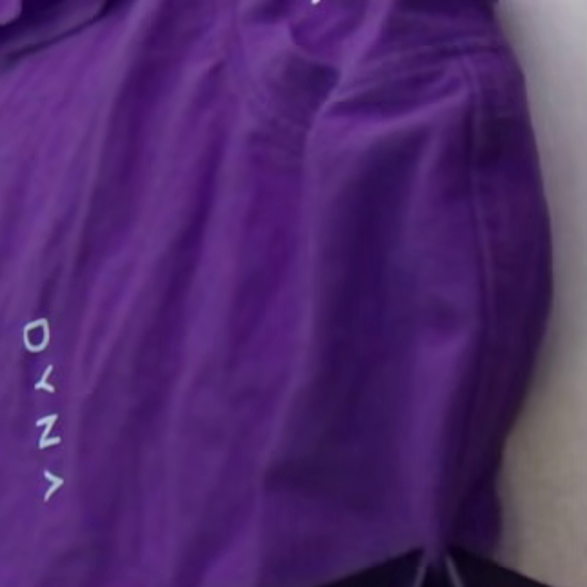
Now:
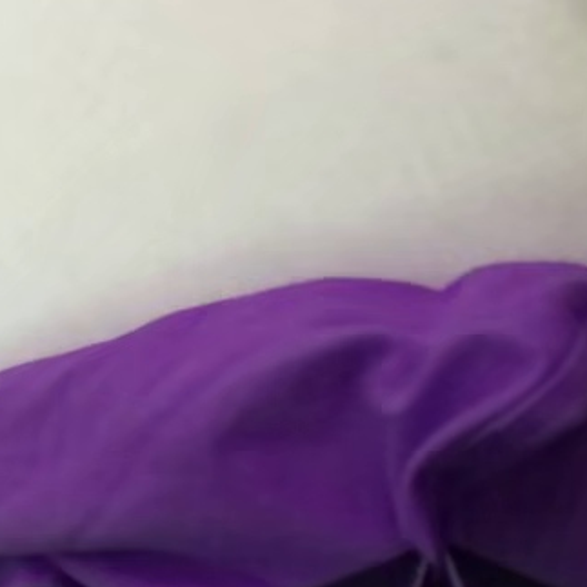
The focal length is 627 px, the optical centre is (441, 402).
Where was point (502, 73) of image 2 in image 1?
out of view
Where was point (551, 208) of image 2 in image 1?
out of view
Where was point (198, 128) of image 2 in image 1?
out of view
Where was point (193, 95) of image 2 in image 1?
out of view
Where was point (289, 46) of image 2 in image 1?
out of view
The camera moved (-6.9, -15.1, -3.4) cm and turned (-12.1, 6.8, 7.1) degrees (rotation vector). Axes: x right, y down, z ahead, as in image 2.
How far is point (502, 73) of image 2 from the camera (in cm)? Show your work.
Same point in image 1: out of view, so can't triangulate
Depth ≈ 14.0 cm
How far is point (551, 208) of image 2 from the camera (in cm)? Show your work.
Same point in image 1: out of view, so can't triangulate
Depth ≈ 14.4 cm
